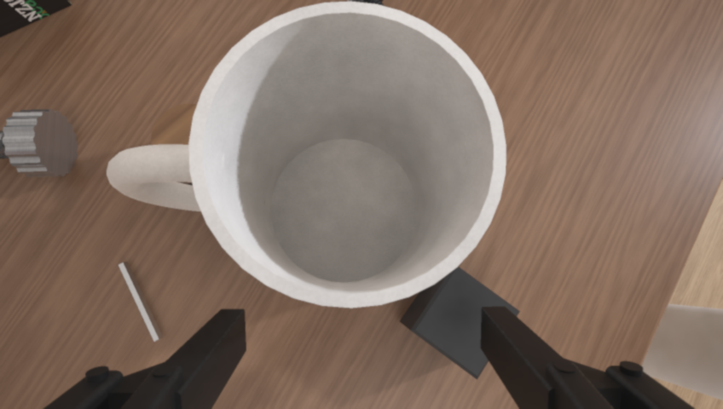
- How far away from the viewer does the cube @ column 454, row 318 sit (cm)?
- ~15.8 cm.
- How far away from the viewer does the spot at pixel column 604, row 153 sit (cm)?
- ~20.7 cm.
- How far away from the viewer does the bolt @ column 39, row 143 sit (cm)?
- ~16.7 cm.
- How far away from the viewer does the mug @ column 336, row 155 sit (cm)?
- ~19.4 cm.
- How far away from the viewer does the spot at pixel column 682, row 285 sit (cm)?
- ~83.7 cm.
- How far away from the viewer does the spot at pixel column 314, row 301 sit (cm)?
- ~8.9 cm.
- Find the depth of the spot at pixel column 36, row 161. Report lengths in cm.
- ~16.6 cm.
